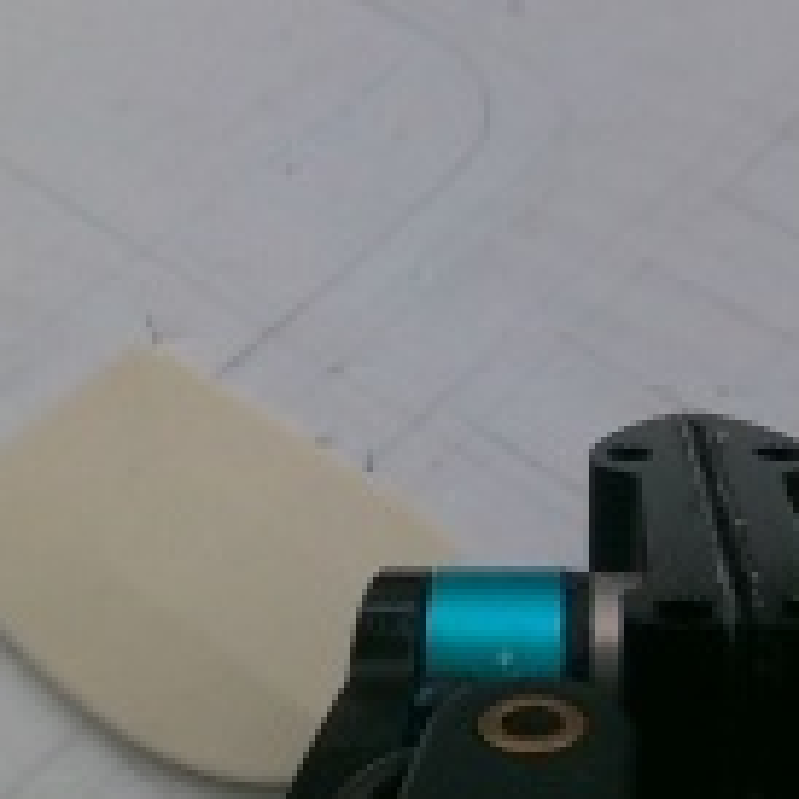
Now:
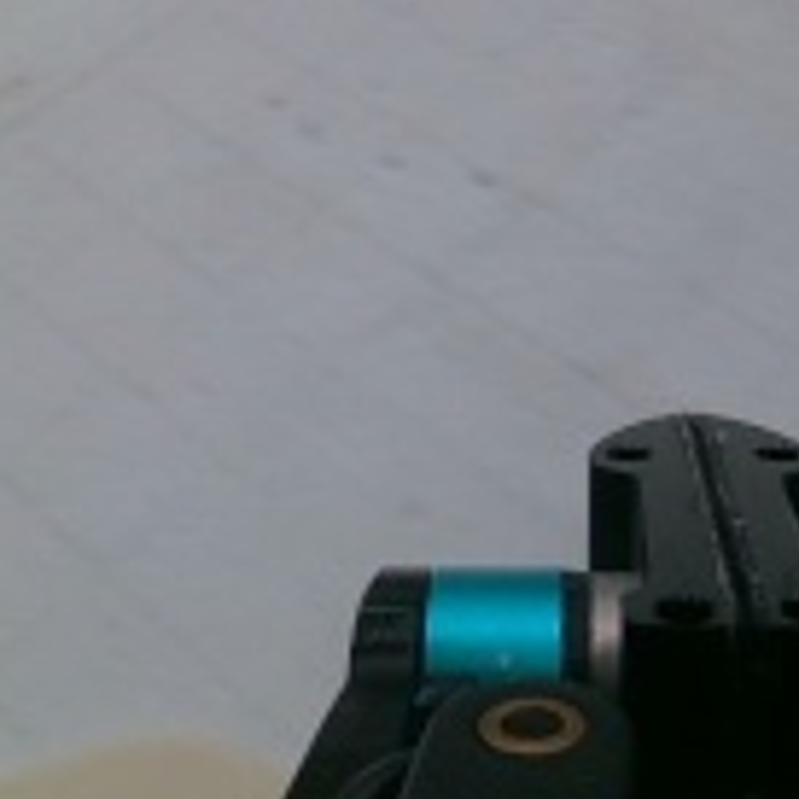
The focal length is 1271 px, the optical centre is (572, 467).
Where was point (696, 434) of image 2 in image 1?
on the gripper
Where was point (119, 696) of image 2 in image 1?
out of view
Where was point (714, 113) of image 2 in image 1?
out of view
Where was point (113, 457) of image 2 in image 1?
out of view
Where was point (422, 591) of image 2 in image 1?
on the gripper
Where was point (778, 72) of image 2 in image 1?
out of view
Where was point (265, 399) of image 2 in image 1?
out of view
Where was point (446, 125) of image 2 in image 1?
out of view
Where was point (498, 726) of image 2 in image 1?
on the gripper
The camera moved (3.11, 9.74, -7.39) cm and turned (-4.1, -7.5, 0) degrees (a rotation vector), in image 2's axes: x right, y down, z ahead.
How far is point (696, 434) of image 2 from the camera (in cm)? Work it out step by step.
In image 1: it moves with the camera, so can't triangulate
Depth by eye ≈ 9.9 cm
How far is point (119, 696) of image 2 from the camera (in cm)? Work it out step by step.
In image 1: out of view, so can't triangulate
Depth by eye ≈ 14.6 cm
